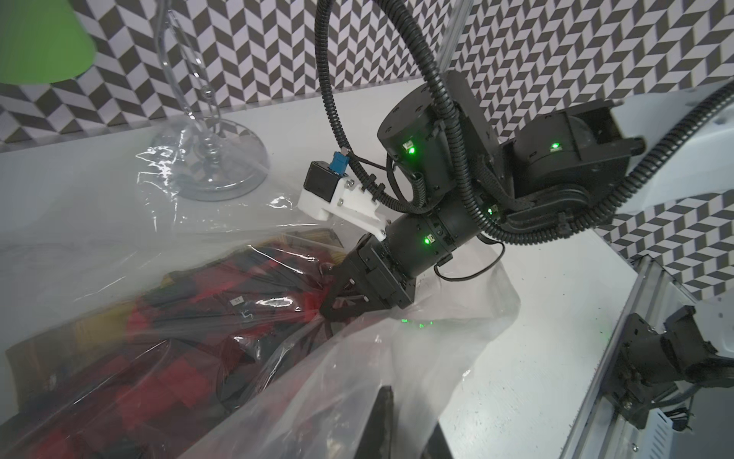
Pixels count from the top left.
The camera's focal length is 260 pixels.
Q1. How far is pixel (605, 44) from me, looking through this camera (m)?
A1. 0.518 meters

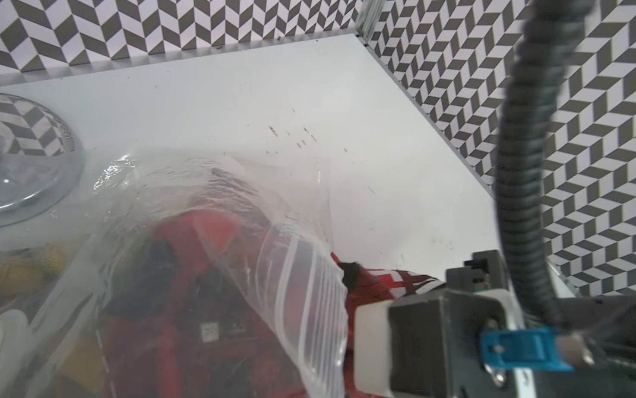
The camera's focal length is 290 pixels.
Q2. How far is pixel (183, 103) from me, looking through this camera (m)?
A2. 0.419 meters

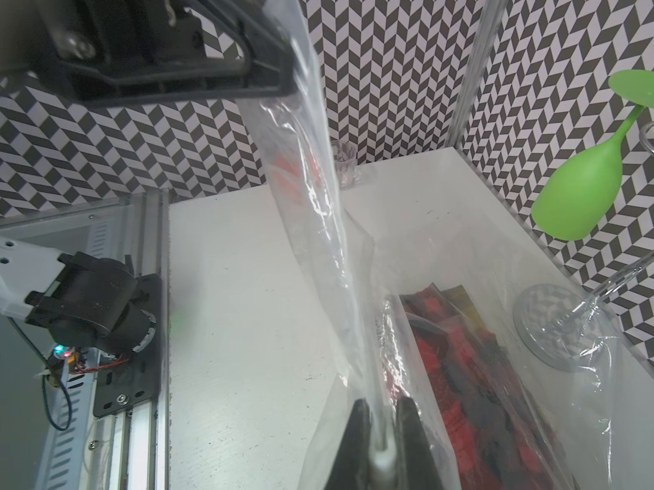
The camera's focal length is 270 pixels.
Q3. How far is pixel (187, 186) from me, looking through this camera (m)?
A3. 0.646 meters

